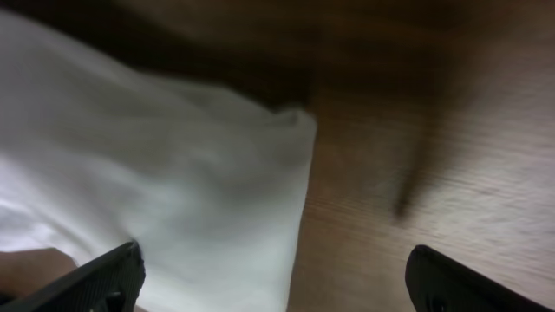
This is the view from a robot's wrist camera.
<question>Need depth of pixel (236, 55) from the camera. (in metres) Format: JSON</question>
<answer>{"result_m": 0.093}</answer>
<question>Along the viewing direction, how far away is pixel (363, 295), in metres? Format: JSON</question>
<answer>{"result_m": 0.139}</answer>
<question>the camera and pixel (112, 135) less than 0.06 m apart? Format: JSON</question>
<answer>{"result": false}</answer>
<question>From where this photo was taken, how far away is pixel (392, 298), in metres? Format: JSON</question>
<answer>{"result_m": 0.134}</answer>
<question>what depth is pixel (345, 96) at
(in metres) Format: JSON</question>
<answer>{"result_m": 0.090}</answer>
<question>Depth reading at pixel (149, 30), in metres? Format: JSON</question>
<answer>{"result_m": 0.098}</answer>
